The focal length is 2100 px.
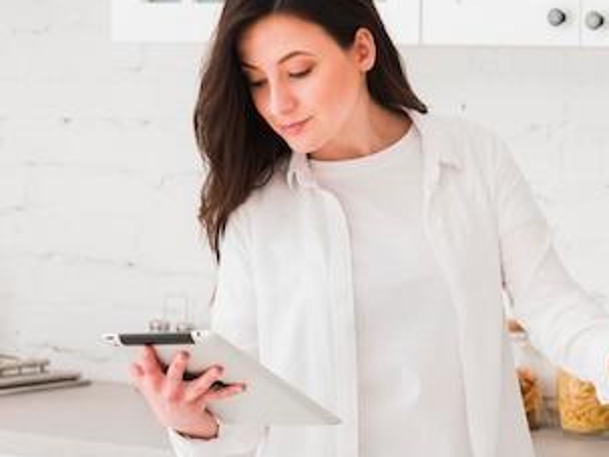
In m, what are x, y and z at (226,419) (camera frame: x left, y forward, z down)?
(0.09, 2.41, 0.22)

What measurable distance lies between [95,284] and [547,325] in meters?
1.52

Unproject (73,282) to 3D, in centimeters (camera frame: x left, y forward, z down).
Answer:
(43, 392, 10)

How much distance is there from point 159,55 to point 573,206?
862mm

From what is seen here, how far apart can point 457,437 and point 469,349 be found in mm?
107

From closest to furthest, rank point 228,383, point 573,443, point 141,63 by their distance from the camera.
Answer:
point 228,383
point 573,443
point 141,63

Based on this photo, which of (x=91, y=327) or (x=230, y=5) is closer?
(x=230, y=5)

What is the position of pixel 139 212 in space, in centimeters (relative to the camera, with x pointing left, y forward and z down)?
(30, 384, -3)

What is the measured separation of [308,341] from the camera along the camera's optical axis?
8.23 ft

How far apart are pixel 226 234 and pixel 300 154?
0.44 feet

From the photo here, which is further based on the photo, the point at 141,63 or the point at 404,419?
the point at 141,63

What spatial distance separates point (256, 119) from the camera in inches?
101

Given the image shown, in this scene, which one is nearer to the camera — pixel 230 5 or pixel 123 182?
pixel 230 5

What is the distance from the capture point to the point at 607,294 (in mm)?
3348

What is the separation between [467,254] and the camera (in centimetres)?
253

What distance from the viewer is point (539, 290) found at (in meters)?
2.57

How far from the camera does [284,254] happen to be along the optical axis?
8.34ft

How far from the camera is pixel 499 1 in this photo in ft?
9.89

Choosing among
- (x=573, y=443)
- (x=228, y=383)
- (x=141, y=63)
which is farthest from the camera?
(x=141, y=63)

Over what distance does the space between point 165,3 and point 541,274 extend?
1020 mm

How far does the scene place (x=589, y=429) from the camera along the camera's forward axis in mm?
3256

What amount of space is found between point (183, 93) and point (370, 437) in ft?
4.61

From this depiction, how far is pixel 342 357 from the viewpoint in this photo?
2481 millimetres
